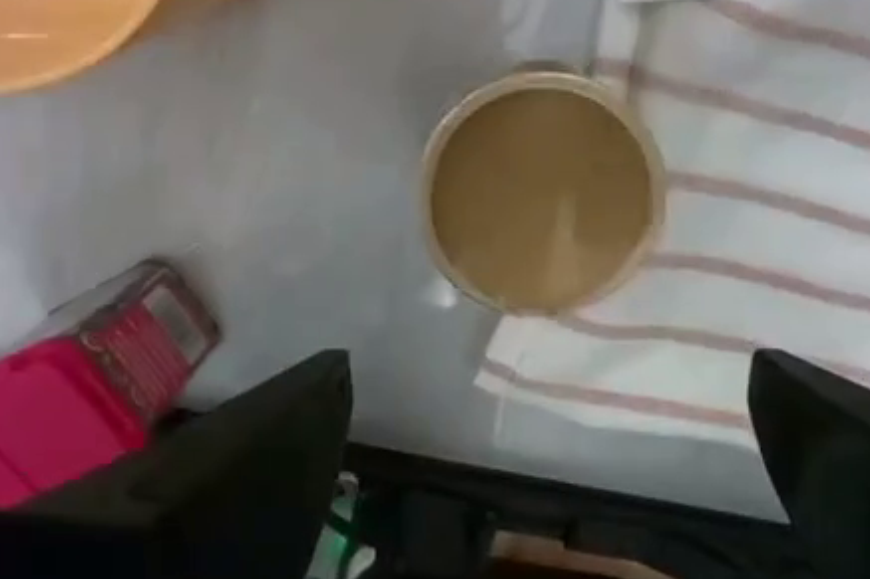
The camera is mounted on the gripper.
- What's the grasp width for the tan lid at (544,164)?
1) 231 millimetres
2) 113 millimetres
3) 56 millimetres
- 3
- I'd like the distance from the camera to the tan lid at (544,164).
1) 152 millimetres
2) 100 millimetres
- 1
